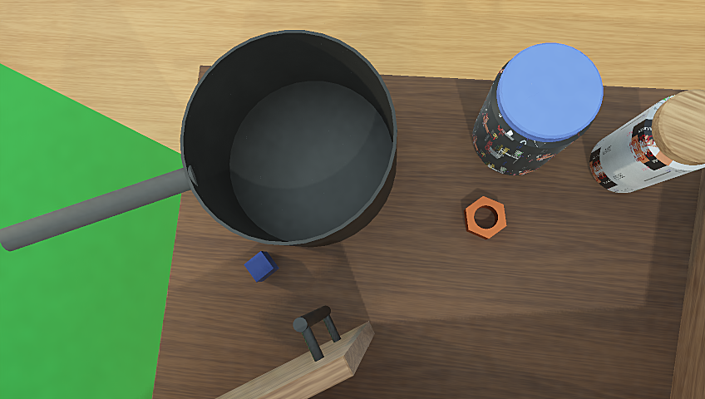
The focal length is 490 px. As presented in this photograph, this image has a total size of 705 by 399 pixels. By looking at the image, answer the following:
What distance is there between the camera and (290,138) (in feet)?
1.822

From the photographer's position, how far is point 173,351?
0.541 meters

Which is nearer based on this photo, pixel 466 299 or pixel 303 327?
pixel 303 327

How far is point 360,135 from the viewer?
21.52 inches

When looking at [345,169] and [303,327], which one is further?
[345,169]

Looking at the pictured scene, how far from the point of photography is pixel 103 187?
929 millimetres

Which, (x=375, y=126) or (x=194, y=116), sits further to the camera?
(x=375, y=126)

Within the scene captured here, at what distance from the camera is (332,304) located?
528 mm

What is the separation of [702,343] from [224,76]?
51.2 cm

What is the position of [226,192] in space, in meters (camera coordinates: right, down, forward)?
(-0.136, -0.008, 0.527)

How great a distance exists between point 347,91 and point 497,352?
12.75 inches

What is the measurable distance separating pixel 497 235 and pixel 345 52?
246mm

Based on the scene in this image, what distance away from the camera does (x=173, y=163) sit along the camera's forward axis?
1.188 metres

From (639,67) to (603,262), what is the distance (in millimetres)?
1179

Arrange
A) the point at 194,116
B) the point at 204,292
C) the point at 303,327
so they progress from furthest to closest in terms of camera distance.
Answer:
the point at 204,292 → the point at 194,116 → the point at 303,327

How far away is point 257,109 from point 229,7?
1.201 meters

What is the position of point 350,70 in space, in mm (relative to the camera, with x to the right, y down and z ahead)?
(-2, -131, 496)

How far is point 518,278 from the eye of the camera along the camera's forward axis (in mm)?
510

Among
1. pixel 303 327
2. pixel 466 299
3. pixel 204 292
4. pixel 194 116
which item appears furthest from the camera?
pixel 204 292

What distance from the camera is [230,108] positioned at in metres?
0.526

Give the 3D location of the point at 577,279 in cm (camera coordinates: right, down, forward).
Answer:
(23.2, 8.3, 50.4)

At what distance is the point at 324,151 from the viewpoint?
549mm

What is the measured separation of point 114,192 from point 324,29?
124.1 centimetres
